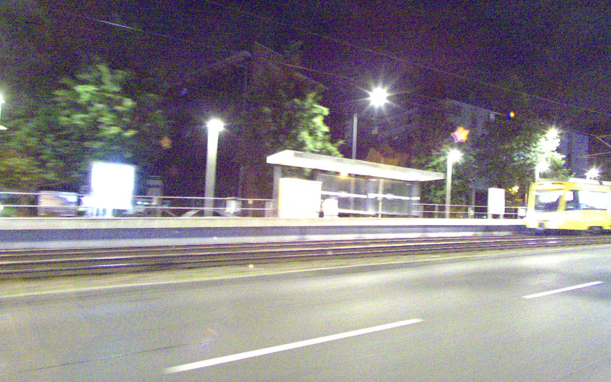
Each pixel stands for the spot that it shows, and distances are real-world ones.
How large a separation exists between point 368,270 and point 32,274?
7120 mm

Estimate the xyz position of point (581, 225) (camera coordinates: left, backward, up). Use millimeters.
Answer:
(-18418, -24934, -2229)

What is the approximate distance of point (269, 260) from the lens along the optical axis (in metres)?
10.0

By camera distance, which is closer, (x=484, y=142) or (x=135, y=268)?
(x=135, y=268)

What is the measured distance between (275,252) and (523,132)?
43554 mm

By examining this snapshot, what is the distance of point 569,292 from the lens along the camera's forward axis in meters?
6.74

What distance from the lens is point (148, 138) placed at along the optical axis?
93.6 ft

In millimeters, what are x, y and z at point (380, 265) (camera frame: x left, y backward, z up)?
(-1780, -8682, -1700)

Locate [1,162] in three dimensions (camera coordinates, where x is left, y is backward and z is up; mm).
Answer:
(22407, -26671, 2047)

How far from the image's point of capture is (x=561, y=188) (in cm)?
2463

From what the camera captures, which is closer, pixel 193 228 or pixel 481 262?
pixel 481 262

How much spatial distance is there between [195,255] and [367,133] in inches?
2883

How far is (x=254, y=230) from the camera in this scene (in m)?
16.8

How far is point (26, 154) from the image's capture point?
88.8ft

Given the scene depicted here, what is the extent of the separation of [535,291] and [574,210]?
22396 mm

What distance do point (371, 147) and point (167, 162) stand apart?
41935 mm

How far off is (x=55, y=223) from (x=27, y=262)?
4.28 m

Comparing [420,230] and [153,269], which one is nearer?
[153,269]

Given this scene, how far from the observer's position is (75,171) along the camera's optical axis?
28766 millimetres

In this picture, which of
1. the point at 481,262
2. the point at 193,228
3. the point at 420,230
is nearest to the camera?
the point at 481,262

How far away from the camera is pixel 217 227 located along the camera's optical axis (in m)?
16.0

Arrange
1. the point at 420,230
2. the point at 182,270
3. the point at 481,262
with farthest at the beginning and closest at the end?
the point at 420,230 → the point at 481,262 → the point at 182,270

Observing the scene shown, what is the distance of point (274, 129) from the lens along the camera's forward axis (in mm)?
31357
